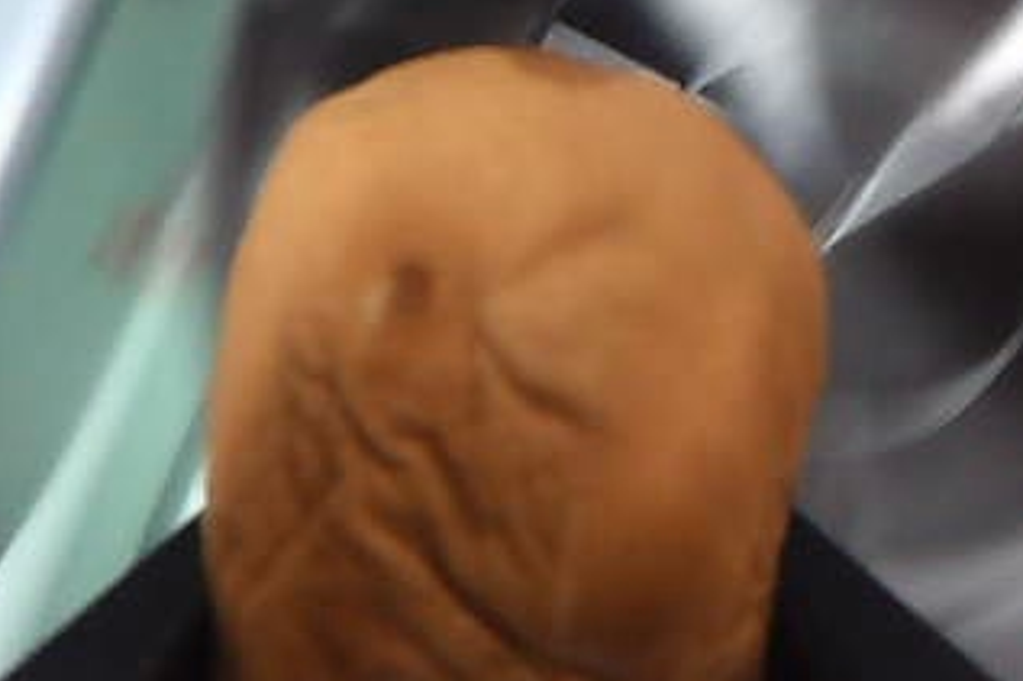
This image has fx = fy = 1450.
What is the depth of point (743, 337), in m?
0.095
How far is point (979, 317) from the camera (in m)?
0.220
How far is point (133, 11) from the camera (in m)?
0.219
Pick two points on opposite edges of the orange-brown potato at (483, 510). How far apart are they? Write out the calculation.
Actual size ≈ 3.9 cm
Endpoints: (211, 502), (789, 519)
Apparent size = √((789 - 211)² + (519 - 502)²) = 578 px
